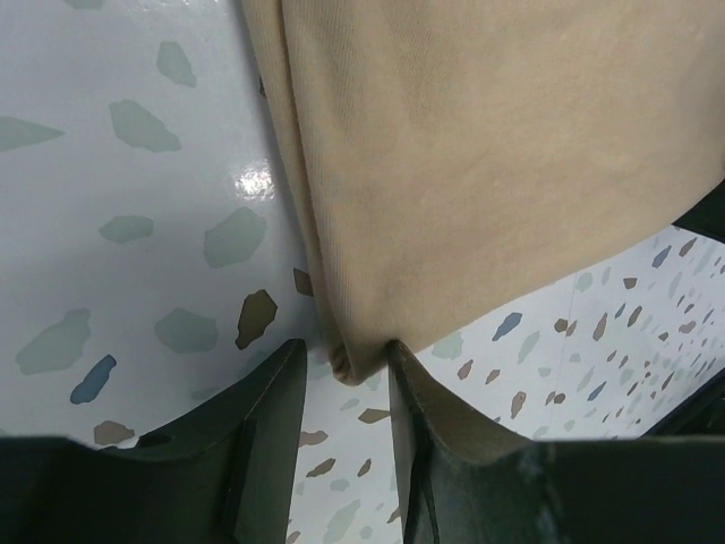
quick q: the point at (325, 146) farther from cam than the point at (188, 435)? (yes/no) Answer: Yes.
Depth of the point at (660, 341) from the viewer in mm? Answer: Roughly 337 millimetres.
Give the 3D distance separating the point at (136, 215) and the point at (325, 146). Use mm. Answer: It's about 49 millimetres.
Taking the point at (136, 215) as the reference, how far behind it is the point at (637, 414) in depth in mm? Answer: 274 millimetres behind.
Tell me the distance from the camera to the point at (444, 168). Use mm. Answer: 134 millimetres or so.
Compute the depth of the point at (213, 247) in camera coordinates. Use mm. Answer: The depth is 121 millimetres.
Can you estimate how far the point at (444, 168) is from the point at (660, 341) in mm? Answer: Around 298 millimetres.
